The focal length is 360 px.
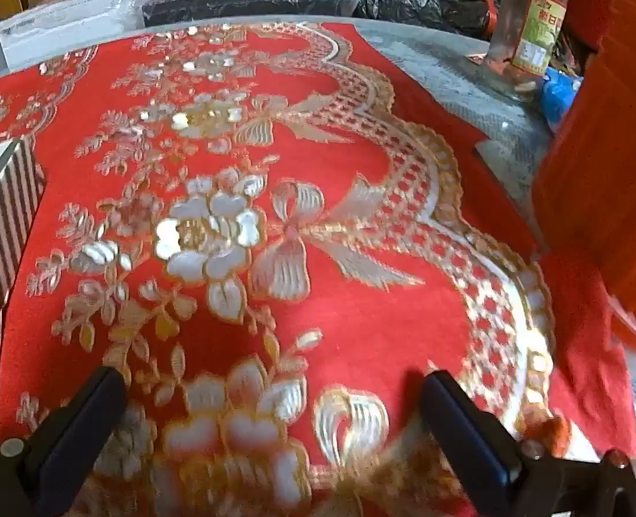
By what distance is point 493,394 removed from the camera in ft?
0.38

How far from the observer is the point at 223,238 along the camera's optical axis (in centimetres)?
14.8

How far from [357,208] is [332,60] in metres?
0.20

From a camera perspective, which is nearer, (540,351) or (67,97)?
(540,351)

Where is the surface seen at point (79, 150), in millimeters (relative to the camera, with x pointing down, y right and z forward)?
(-72, -149, 182)

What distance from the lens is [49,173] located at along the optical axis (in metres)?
0.17

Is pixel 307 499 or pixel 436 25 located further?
pixel 436 25

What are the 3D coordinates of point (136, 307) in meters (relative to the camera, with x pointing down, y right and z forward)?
(0.019, -0.069, 0.123)

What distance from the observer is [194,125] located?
0.662ft

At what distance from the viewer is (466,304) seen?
0.456 feet

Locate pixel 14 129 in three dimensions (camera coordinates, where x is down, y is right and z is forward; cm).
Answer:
(-11.4, -24.9, 20.2)

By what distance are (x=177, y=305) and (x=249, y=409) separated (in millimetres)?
49

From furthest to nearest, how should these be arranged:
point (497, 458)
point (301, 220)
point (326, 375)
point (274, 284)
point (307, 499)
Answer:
point (301, 220) → point (274, 284) → point (326, 375) → point (307, 499) → point (497, 458)

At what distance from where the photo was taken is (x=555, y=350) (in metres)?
0.12

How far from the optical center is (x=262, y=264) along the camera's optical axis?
0.464 feet

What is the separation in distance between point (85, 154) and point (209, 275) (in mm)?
132

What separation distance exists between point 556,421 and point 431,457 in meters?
0.05

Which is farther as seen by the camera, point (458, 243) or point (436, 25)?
point (436, 25)

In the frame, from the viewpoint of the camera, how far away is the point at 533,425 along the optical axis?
108 millimetres

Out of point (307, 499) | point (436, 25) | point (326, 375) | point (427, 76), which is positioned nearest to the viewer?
point (307, 499)

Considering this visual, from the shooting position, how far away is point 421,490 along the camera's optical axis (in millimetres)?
94

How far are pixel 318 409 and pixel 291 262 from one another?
60 millimetres

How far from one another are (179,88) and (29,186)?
5.61 inches
